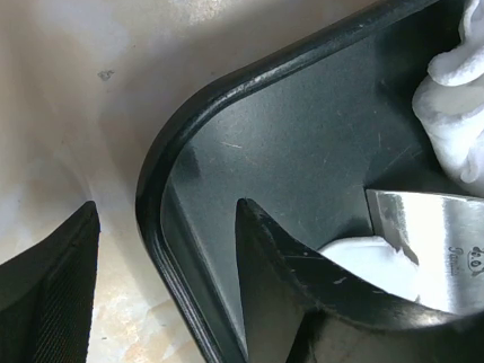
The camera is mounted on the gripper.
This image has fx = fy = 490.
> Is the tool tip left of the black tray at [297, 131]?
Yes.
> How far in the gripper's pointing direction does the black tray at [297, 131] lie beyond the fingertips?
Close to 0.030m.
